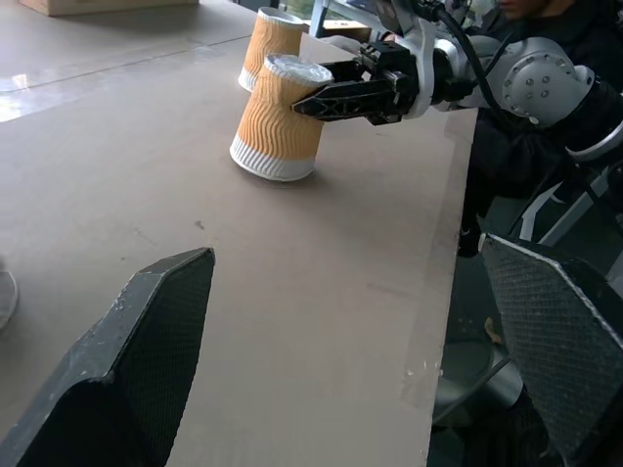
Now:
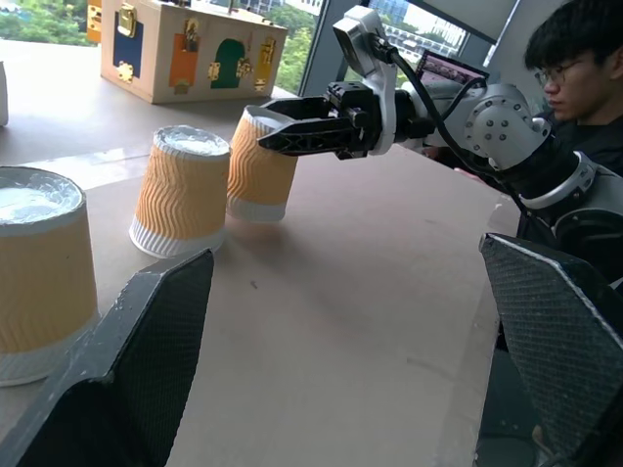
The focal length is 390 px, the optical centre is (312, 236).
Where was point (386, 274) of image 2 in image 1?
[343, 198]
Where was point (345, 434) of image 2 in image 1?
[312, 371]
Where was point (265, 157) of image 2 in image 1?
moved
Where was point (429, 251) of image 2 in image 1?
[386, 169]
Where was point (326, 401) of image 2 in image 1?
[289, 341]
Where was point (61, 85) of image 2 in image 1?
out of view
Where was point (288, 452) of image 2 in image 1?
[253, 400]
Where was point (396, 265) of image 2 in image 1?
[353, 187]
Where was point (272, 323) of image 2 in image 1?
[223, 265]
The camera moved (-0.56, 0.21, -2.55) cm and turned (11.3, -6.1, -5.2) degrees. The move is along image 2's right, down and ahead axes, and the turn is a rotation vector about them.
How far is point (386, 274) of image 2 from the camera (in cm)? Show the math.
In image 1: (343, 198)
Lens distortion: small
Corrected for the turn = (343, 198) rotated by (-11.3, 6.1, 5.2) degrees = (385, 280)
Disparity in y = 280 − 274 = 6 px, too small to triangulate
Estimated depth ≈ 36.1 cm
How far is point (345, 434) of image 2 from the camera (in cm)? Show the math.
In image 1: (312, 371)
Lens distortion: small
Corrected for the turn = (312, 371) rotated by (-11.3, 6.1, 5.2) degrees = (339, 467)
Disparity in y = 467 − 434 = 33 px
Pixels from centre = 467 − 236 = 231 px
Depth = (focal length × move down − pixels from centre × move ahead) / disparity = (390 × 0.21 − 231 × (-2.55)) / 33 = (81.9 − (-589.05)) / 33 = 670.95 / 33 = 20.3 cm
